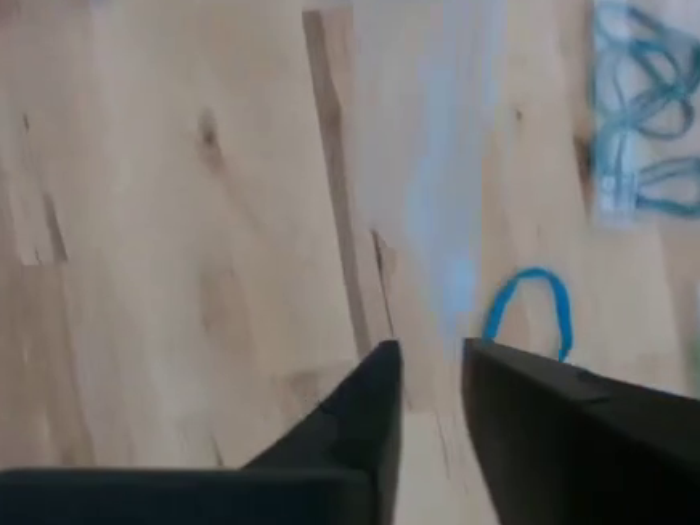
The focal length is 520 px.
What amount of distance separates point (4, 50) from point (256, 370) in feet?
0.560

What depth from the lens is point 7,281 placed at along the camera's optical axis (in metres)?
0.222

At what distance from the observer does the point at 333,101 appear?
0.246 metres

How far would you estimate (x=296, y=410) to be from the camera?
0.239 metres

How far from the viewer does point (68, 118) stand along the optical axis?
0.748 ft

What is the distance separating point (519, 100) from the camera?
0.859ft

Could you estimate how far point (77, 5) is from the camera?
0.230 m

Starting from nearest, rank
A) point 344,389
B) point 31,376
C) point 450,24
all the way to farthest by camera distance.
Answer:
point 344,389 → point 31,376 → point 450,24

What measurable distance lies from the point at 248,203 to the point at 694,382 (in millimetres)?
255

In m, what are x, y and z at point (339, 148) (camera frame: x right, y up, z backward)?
(-0.004, 0.053, -0.246)

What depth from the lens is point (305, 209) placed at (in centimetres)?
24.3

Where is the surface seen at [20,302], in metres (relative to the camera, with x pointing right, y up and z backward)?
(-0.136, -0.017, -0.223)

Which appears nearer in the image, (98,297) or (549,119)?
(98,297)

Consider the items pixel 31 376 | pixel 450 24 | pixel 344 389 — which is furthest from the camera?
pixel 450 24

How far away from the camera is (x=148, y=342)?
230mm

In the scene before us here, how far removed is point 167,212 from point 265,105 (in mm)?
65

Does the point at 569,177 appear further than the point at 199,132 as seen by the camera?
Yes

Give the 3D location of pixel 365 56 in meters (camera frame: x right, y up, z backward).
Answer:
(0.008, 0.098, -0.250)

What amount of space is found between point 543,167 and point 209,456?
0.212m

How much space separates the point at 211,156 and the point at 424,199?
101mm

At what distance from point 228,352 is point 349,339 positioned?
0.054 metres

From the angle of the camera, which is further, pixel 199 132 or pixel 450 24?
pixel 450 24

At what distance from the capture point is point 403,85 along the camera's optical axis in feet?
0.828
